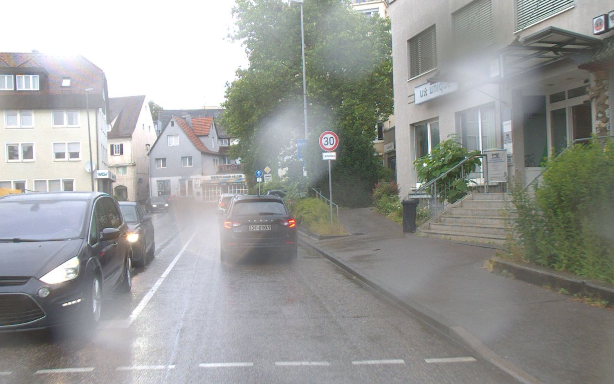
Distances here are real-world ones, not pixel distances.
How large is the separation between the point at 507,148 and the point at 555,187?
841 cm

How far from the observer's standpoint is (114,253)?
844cm

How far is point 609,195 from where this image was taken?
903cm

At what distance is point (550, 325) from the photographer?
21.9ft

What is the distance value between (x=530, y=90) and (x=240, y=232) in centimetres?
933

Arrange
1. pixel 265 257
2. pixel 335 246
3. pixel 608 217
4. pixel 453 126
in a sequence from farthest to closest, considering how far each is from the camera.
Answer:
pixel 453 126
pixel 335 246
pixel 265 257
pixel 608 217

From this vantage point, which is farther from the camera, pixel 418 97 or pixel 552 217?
pixel 418 97

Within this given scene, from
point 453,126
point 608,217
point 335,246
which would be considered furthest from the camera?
point 453,126

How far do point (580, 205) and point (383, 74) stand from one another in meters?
23.2

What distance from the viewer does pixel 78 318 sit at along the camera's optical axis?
672 cm

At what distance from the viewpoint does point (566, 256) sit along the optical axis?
935cm

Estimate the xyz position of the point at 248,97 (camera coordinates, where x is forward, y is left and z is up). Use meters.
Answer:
(32.36, 3.05, 4.69)

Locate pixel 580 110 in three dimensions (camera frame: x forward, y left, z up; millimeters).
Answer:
(18595, -8046, 2286)

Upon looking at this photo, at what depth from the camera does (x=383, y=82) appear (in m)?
31.4

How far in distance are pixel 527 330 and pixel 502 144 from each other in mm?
12568

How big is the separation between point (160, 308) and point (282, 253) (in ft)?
16.0

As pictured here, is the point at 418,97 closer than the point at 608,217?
No

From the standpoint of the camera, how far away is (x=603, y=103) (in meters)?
14.2

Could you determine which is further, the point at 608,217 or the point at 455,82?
the point at 455,82

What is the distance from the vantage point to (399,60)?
2518cm

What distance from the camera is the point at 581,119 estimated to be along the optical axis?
1852 cm

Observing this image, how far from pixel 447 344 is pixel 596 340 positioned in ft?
4.69

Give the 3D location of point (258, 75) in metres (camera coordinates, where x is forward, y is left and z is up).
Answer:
(32.18, 2.51, 5.74)
